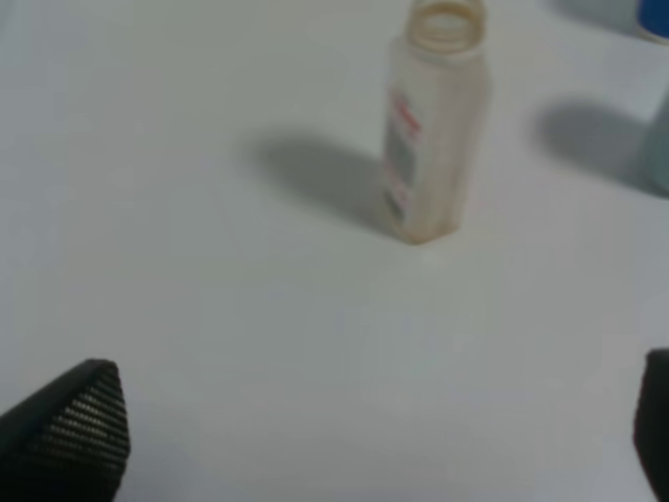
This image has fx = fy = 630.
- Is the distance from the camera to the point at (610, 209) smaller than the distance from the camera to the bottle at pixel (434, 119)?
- no
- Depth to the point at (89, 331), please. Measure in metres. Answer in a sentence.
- The camera is separated from the point at (89, 331) by 0.355 metres.
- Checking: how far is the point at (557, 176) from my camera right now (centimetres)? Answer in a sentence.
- The point at (557, 176) appears at a camera distance of 42.3 centimetres.
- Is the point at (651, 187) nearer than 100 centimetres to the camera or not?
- yes
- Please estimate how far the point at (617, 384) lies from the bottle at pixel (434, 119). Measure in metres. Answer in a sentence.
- The real-world distance between the point at (617, 384) and the bottle at pixel (434, 119) is approximately 0.165 metres.
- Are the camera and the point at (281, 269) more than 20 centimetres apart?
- yes
